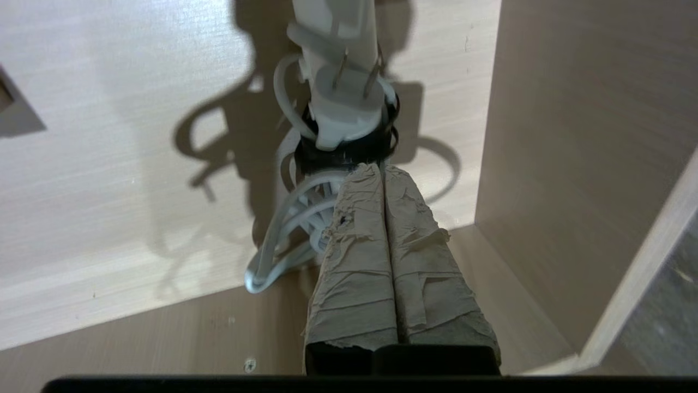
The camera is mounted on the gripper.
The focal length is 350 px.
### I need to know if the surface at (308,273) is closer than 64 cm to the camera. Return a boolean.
true

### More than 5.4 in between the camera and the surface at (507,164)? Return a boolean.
true

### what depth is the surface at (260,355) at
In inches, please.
8.9 in

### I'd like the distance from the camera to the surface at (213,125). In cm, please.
19.3 cm

